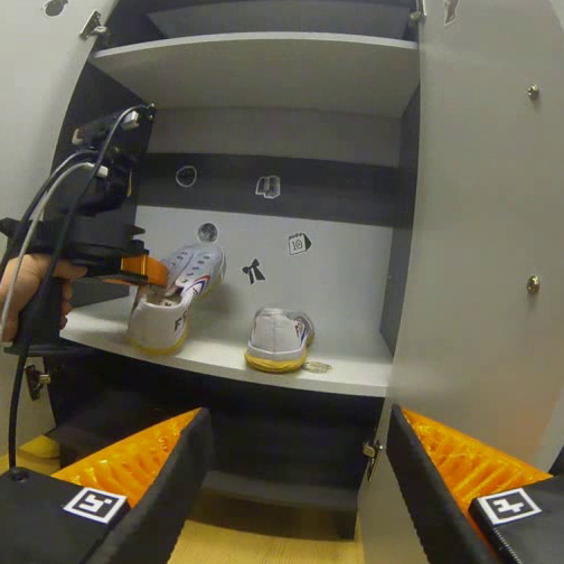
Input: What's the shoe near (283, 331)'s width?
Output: About 2.4 inches.
